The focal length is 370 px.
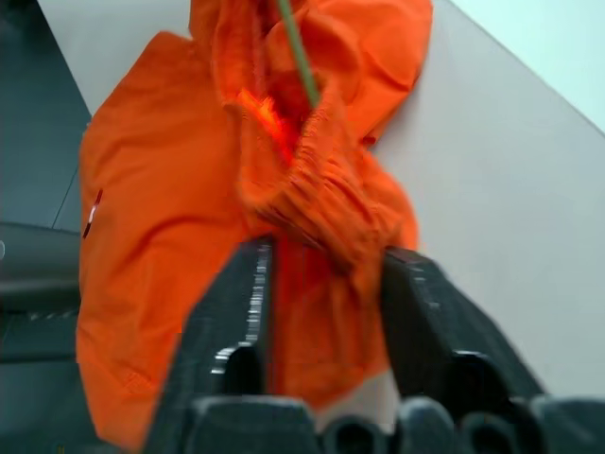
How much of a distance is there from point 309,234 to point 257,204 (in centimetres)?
1.4

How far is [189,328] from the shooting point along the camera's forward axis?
0.205 feet

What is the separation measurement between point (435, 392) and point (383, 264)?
3.0 cm

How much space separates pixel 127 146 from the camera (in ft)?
0.749

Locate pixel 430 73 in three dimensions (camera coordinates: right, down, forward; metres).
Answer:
(0.103, -0.119, 0.287)

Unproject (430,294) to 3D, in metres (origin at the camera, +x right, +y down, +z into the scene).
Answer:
(0.025, 0.013, 0.071)

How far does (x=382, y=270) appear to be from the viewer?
0.283ft

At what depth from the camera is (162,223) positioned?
18.5cm

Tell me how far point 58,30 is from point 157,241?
0.306m

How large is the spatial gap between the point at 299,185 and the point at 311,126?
0.062ft

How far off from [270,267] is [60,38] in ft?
1.303

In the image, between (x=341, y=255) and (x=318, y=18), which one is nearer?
(x=341, y=255)

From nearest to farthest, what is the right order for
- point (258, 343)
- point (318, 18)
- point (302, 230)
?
point (258, 343) < point (302, 230) < point (318, 18)

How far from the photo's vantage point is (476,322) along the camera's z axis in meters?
0.067

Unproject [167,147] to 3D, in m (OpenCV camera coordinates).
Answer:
(-0.077, -0.048, 0.222)

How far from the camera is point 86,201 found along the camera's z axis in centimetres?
23.9

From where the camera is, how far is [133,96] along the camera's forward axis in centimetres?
24.1

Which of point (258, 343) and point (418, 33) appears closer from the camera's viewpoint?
point (258, 343)

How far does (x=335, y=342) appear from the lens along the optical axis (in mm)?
97

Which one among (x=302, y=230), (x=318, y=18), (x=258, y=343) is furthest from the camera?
(x=318, y=18)

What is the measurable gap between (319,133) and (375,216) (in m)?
0.024

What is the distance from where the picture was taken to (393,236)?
0.296 ft
